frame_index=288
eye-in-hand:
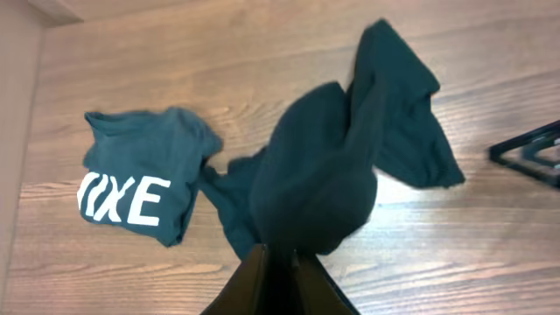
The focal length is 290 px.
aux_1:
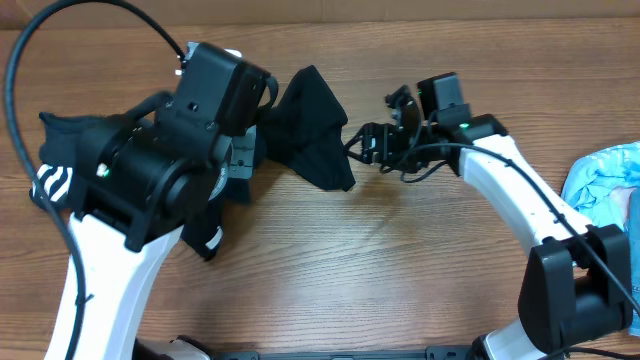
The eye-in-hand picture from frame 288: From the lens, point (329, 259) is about 45.0 centimeters away.
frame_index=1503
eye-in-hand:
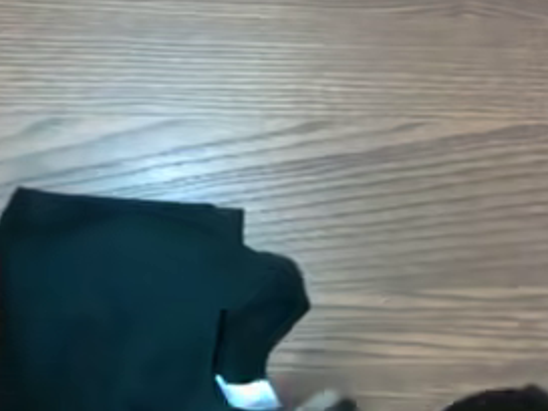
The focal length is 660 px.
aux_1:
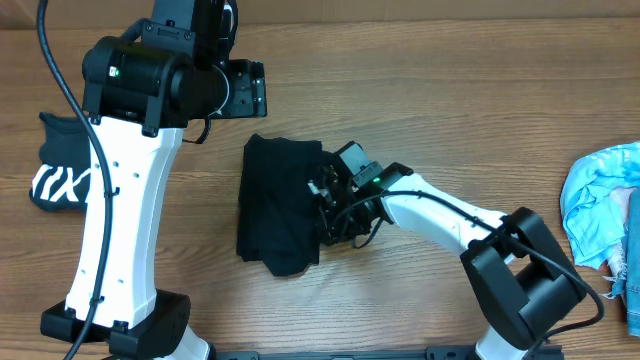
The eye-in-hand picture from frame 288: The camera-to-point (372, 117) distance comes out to 44.3 centimeters.
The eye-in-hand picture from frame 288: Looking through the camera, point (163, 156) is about 50.3 centimeters away.
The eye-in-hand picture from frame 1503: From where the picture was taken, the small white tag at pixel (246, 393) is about 41.1 centimeters away.
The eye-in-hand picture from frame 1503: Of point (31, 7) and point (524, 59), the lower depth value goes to point (31, 7).
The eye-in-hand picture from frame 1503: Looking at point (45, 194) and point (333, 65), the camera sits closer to point (45, 194).
